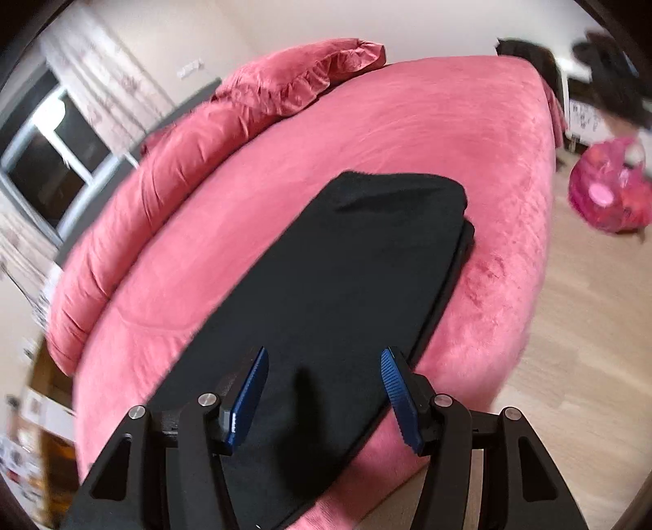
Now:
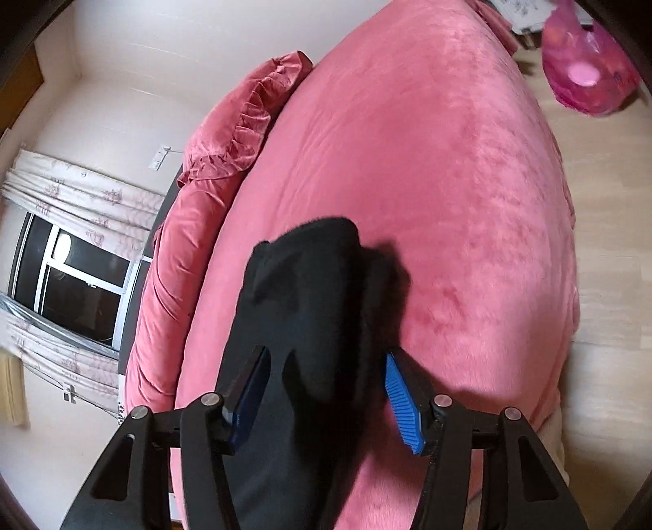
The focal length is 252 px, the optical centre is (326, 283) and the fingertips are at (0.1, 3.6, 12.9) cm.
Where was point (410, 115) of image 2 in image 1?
[488, 154]
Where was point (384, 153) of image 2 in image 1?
[462, 166]
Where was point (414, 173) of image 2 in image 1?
[485, 188]
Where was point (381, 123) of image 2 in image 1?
[462, 145]
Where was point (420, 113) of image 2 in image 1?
[496, 157]
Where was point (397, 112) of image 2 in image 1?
[477, 146]
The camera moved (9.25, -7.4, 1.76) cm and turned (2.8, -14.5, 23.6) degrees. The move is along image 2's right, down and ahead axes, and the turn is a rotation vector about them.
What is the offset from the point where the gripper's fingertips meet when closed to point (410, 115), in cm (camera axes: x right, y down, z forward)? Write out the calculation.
Match in image 1: (488, 154)
Lens distortion: too large to triangulate
Depth ≈ 16.7 cm
Right of the camera ≈ 7.0 cm
Down from the camera ≈ -14.0 cm
From the fingertips = (right, down, depth) - fingertips = (7.0, -14.0, 16.7) - (0.1, 3.6, 12.9) = (6.9, -17.6, 3.8) cm
Would closing now pinch that exact spot? no
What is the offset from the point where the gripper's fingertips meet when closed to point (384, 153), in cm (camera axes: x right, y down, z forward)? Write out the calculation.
Match in image 1: (462, 166)
Lens distortion: too large to triangulate
Depth ≈ 18.0 cm
Right of the camera ≈ 4.6 cm
Down from the camera ≈ -10.5 cm
From the fingertips = (right, down, depth) - fingertips = (4.6, -10.5, 18.0) - (0.1, 3.6, 12.9) = (4.5, -14.1, 5.1) cm
Would closing now pinch that exact spot? no
